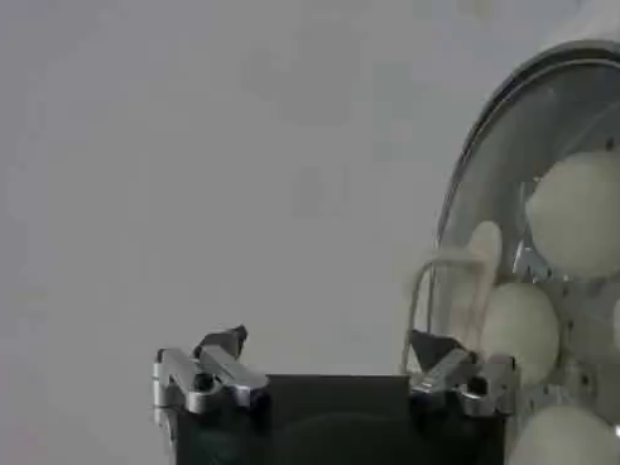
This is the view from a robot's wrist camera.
Input: Length of the straight line joining the surface at <320, 359> and the surface at <133, 386>? No need to be exact.
Output: ~274mm
Input: What's the distance to the surface at <133, 386> from the camera position? No need to be exact.
Output: ~599mm
Input: What depth does the camera see the surface at <320, 359> at? No need to be exact.
Output: ~603mm
Input: I'd like the distance from the camera to the surface at <109, 241>. No need to be exact.
Output: ~572mm
Input: Depth reading at the surface at <4, 102>? No need to be exact.
Output: ~546mm
Input: Which is the closer of the two, the surface at <116, 187> or the surface at <510, 250>?
Output: the surface at <510, 250>
Input: Say whether the surface at <280, 225> is located less than 300mm from the camera that shot this.
Output: no
Input: Distance, the surface at <4, 102> to the surface at <280, 225>? No need to be exact.
Output: ~401mm
